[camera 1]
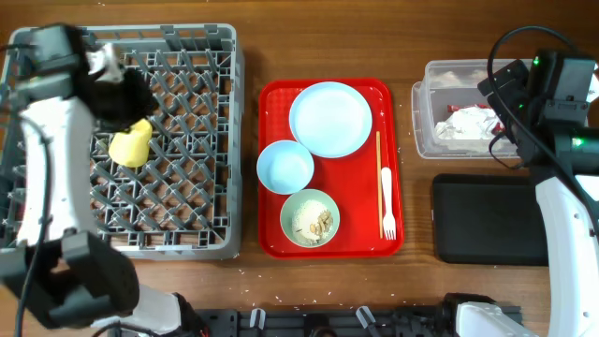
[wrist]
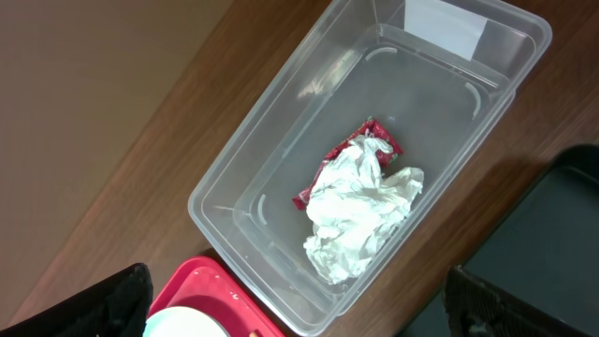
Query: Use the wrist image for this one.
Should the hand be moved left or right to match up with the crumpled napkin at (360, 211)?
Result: right
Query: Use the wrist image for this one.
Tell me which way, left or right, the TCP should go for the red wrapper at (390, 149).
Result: right
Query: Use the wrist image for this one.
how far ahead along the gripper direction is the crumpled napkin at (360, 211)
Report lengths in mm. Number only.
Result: 192
